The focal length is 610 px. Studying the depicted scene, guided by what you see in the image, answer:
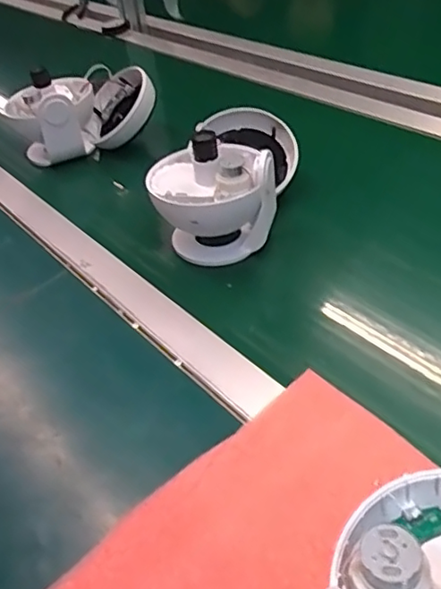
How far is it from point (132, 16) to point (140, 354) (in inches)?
34.64

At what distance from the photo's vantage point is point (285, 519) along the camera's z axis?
0.380m

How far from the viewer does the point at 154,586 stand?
0.349 m

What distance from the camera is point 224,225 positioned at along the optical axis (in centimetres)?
56.0

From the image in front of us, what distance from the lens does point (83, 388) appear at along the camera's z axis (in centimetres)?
47.9

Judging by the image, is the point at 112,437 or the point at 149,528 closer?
the point at 149,528

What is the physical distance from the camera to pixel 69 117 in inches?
28.72

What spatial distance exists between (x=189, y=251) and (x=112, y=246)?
14.31 inches

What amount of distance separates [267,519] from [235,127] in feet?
1.422

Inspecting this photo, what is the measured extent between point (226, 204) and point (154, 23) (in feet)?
2.598

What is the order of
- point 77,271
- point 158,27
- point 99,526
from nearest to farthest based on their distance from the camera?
point 99,526 → point 77,271 → point 158,27

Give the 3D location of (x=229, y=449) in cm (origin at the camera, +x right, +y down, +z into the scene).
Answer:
(0.6, 10.2, 41.0)

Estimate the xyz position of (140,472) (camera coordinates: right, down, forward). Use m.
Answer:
(-0.056, 0.125, 0.436)

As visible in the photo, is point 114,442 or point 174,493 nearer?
point 174,493

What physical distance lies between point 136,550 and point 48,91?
1.859ft

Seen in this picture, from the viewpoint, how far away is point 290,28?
75.02 inches

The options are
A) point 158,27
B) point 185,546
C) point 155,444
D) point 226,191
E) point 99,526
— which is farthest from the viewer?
point 158,27

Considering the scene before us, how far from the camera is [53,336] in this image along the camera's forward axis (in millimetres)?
522

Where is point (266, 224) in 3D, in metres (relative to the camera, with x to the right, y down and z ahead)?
(0.043, -0.067, 0.577)

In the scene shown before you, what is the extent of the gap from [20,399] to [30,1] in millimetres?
1415

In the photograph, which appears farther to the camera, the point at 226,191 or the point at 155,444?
the point at 226,191

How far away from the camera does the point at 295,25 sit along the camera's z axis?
75.12 inches

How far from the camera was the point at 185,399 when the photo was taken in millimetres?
465
